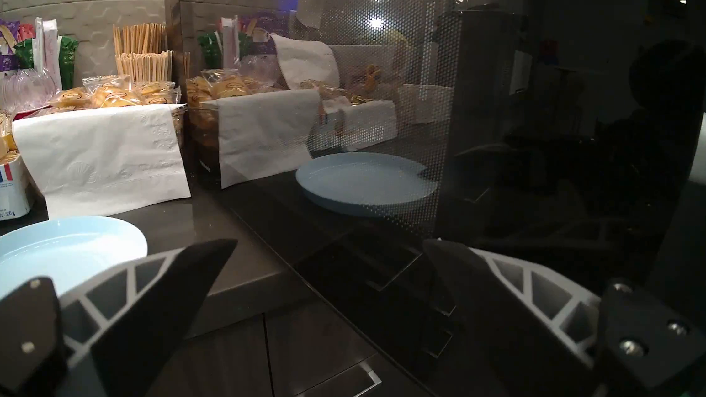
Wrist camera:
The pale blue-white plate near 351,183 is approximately 3.3 cm in width.
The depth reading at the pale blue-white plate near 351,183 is 16.6 cm.
